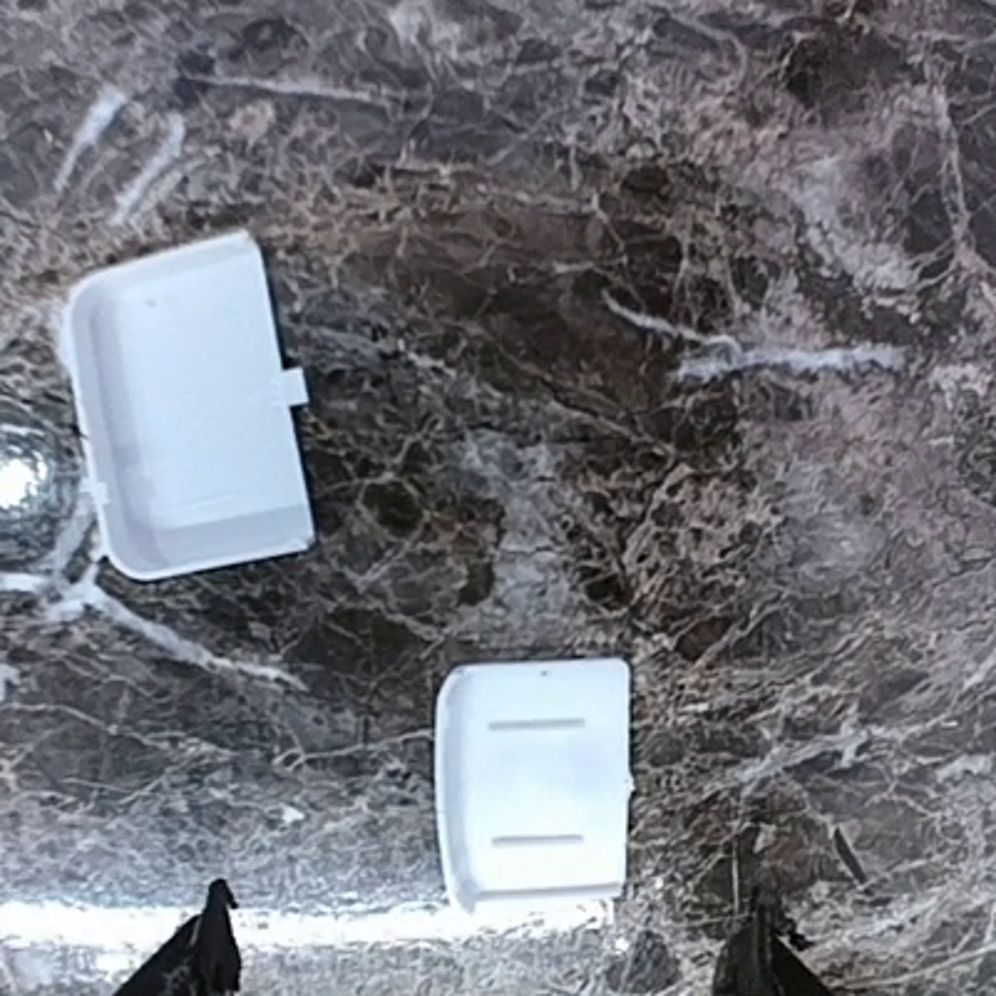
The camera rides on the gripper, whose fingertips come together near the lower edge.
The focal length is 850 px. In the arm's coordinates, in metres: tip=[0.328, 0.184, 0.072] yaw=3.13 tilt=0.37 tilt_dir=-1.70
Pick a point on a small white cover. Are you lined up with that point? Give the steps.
Small white cover: pixel (540, 788)
Where the gripper would land: (463, 800)
Error right in the image ≈ 0.014 m
Error up in the image ≈ 0.001 m
Image right, in the arm's axes = (cos(yaw), sin(yaw)) = (cos(3.13), sin(3.13)) = (-1.000, 0.012)
Image up, in the arm's axes = (-sin(yaw), cos(yaw)) = (-0.012, -1.000)
Move = error right * image right + error up * image up = 0.014 * (-1.000, 0.012) + 0.001 * (-0.012, -1.000) = (-0.014, -0.001) m
Goal = tip + move = (0.328, 0.184) + (-0.014, -0.001) = (0.314, 0.183) m
Distance to move = sqrt((-0.014)^2 + (-0.001)^2) = 0.014 m
Lined up (within 0.02 m)? 0.014 < 0.02, so yes
